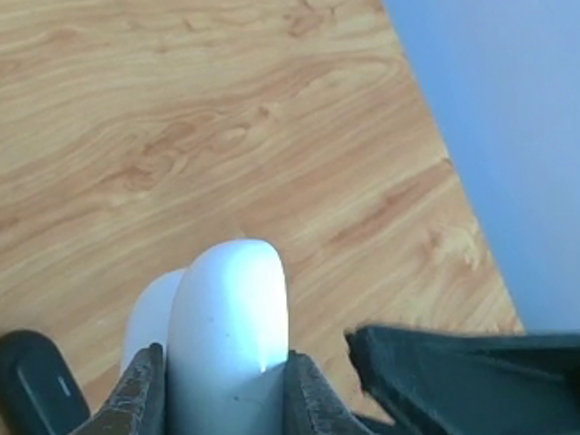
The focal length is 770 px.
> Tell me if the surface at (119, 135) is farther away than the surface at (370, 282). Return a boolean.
False
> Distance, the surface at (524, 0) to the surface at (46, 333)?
Roughly 56.5 cm.
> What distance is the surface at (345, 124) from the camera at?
Roughly 66.2 cm.
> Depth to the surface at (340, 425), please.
Roughly 10.9 cm.
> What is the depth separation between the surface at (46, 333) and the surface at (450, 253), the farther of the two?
Roughly 36.1 cm.
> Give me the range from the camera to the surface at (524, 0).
Roughly 74.7 cm.
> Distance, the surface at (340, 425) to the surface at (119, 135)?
Roughly 37.5 cm.
